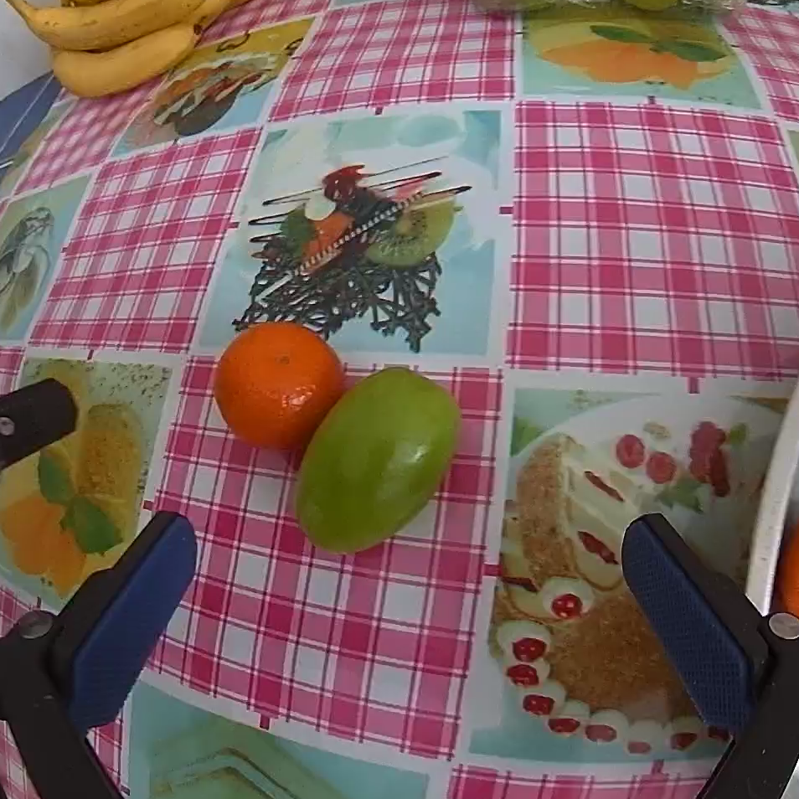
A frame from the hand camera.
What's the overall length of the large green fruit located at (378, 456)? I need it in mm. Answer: Around 54 mm.
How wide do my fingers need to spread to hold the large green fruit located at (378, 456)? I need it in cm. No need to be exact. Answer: Around 3 cm.
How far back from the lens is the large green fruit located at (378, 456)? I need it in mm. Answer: Around 127 mm.
